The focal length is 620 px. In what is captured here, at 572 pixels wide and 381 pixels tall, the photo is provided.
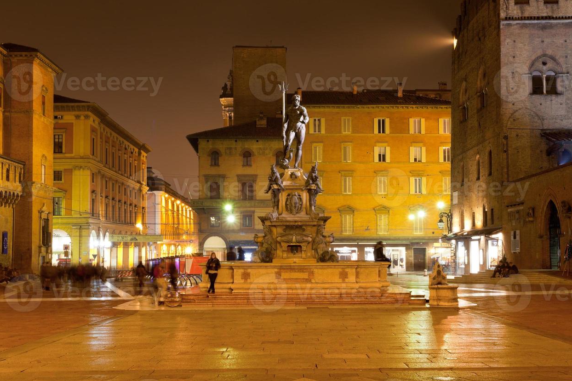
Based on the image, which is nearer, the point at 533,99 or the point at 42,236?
the point at 533,99

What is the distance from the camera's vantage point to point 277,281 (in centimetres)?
1977

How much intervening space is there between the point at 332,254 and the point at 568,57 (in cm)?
2429

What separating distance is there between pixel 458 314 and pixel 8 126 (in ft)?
130

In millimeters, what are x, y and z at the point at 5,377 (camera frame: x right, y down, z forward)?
(-3745, 2498, 8376)

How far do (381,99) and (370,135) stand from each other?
149 inches

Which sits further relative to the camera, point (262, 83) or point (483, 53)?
point (262, 83)

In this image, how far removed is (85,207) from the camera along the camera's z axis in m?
56.3

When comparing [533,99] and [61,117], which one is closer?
[533,99]

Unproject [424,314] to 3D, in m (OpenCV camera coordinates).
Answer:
(3.54, 3.17, 15.80)

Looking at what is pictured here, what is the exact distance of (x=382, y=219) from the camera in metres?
56.0

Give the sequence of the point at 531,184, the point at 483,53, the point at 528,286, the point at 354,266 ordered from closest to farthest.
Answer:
1. the point at 354,266
2. the point at 528,286
3. the point at 531,184
4. the point at 483,53

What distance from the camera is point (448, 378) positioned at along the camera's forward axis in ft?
26.2

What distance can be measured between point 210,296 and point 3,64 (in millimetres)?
34855

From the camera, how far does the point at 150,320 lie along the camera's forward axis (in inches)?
595

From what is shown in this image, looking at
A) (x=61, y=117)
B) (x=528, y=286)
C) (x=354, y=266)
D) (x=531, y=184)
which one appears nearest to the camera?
(x=354, y=266)

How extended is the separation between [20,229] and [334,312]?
115 ft

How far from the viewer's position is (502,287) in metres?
26.2

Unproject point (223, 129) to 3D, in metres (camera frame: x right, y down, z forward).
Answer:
(-5.89, -5.70, 59.01)

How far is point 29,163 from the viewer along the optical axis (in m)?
45.7

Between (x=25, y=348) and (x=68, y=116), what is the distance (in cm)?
4960

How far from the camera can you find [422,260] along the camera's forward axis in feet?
182

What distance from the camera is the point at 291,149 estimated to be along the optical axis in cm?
2424
